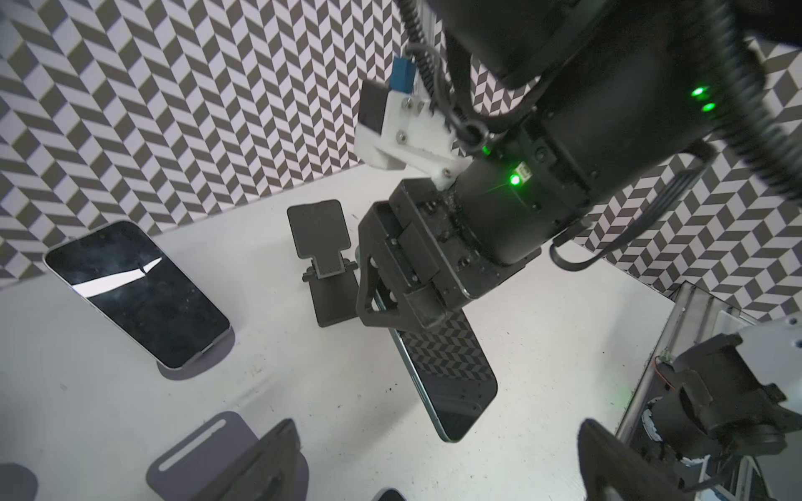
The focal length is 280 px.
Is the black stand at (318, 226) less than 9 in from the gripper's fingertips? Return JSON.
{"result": false}
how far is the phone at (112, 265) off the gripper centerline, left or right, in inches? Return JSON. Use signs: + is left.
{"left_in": 12}
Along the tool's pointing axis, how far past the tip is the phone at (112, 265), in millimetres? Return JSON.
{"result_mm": 188}
